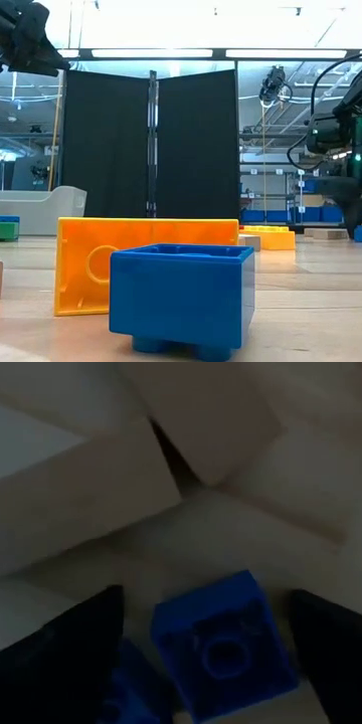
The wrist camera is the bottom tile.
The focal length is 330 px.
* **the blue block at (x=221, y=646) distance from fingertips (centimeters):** 2
